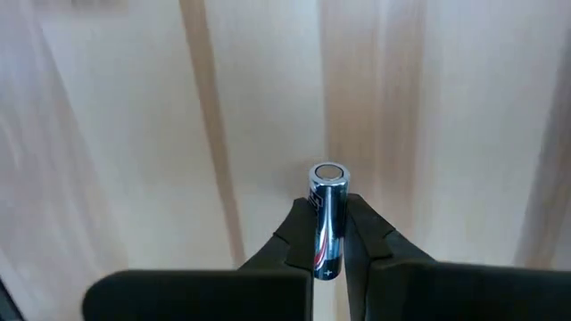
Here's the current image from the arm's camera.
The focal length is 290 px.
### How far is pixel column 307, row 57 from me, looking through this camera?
It's about 9.8 cm away.

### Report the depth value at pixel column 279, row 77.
Approximately 9.9 cm.

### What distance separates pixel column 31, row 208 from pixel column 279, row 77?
They're about 10.9 cm apart.

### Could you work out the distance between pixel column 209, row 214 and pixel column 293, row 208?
Somewhere around 4.2 cm.

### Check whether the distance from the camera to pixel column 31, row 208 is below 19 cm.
yes

